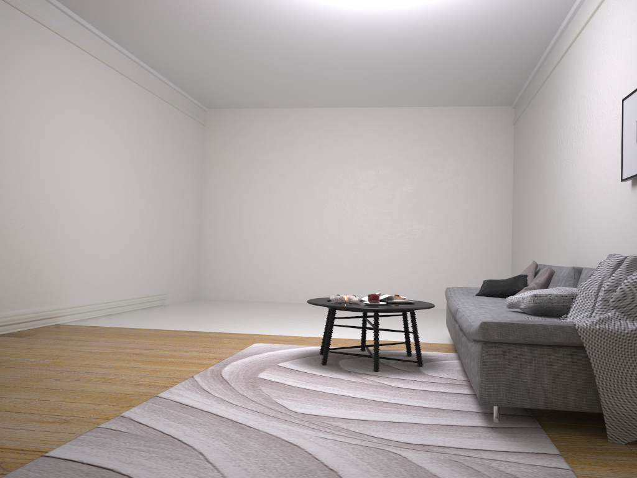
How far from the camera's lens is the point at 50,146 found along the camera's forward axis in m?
5.45

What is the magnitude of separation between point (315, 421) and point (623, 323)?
4.80 ft

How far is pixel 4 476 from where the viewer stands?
1.84m

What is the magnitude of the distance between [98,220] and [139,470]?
195 inches

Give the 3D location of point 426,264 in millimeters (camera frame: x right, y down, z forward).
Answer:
(1364, 400, 8752)

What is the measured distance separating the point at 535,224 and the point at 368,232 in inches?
112

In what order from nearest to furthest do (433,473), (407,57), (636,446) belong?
1. (433,473)
2. (636,446)
3. (407,57)

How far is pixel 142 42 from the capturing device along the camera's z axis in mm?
6429

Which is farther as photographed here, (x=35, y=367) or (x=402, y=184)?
(x=402, y=184)

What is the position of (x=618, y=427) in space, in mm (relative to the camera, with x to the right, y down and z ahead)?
(1203, 813, 2388)

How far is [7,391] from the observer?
2949 mm

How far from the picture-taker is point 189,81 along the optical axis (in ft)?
25.8

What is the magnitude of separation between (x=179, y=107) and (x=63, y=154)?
114 inches

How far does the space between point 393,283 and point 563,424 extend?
6.17 metres

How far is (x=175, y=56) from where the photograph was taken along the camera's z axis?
22.6 ft

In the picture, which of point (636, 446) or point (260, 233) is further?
point (260, 233)

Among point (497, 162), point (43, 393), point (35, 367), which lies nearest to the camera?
point (43, 393)

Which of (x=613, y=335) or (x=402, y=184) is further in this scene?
(x=402, y=184)

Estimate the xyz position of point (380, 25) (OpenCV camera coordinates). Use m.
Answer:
(0.42, -2.24, 5.77)

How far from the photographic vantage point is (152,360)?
3891 mm

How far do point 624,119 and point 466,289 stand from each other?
215 cm

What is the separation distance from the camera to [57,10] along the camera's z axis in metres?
5.50

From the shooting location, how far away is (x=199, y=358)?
401cm
